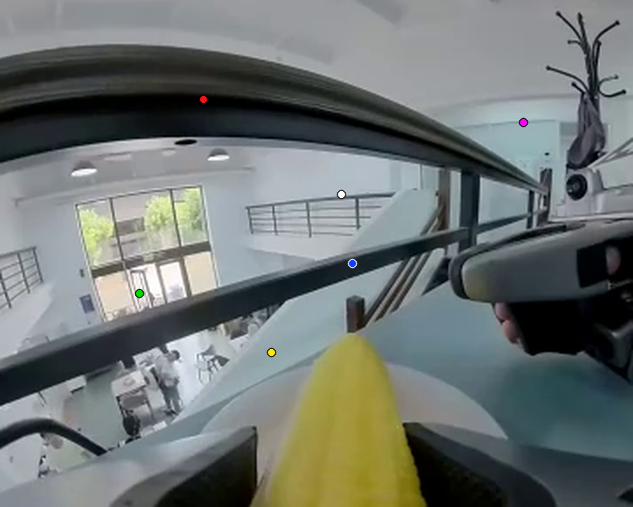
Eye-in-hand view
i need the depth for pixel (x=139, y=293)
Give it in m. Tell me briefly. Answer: Roughly 6.14 m from the viewpoint.
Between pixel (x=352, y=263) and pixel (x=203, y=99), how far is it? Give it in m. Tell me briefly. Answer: ~0.28 m
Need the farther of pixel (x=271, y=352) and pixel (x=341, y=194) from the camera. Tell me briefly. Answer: Pixel (x=341, y=194) is further.
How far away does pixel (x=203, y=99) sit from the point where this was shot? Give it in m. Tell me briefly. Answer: It's roughly 0.21 m from the lens.
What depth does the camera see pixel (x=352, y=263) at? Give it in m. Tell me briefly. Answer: It's roughly 0.39 m from the lens.
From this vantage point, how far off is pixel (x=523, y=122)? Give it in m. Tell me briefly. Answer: About 3.82 m.
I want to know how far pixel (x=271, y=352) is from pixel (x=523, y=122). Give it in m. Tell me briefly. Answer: About 5.39 m.
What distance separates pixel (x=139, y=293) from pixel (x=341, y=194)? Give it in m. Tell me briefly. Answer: About 5.54 m, straight-line.
